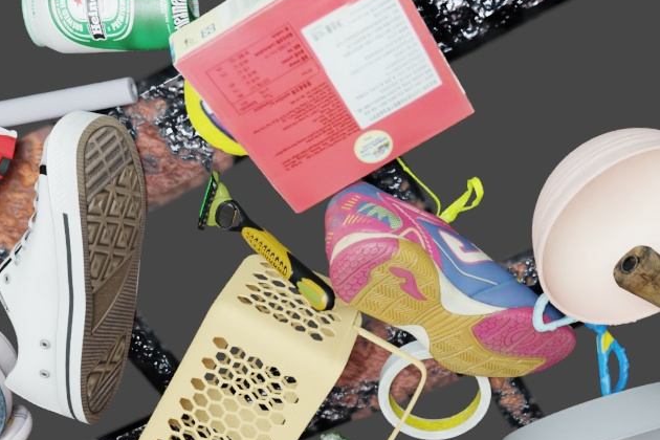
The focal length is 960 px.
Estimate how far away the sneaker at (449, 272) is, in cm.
72.7
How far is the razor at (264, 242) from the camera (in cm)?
68.7
